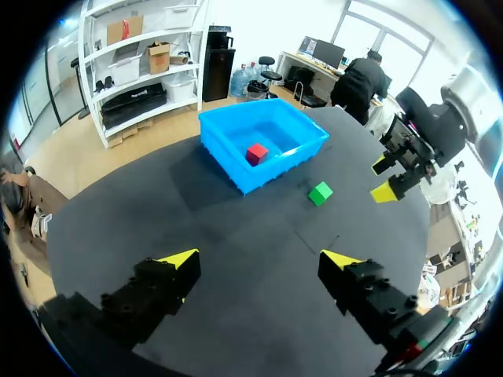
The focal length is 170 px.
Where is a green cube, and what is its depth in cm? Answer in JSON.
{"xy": [320, 192], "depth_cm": 28.4}
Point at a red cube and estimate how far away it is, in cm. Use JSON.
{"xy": [257, 153], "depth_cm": 29.4}
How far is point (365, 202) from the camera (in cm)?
34.3
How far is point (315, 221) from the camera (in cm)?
28.2
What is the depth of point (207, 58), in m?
1.25
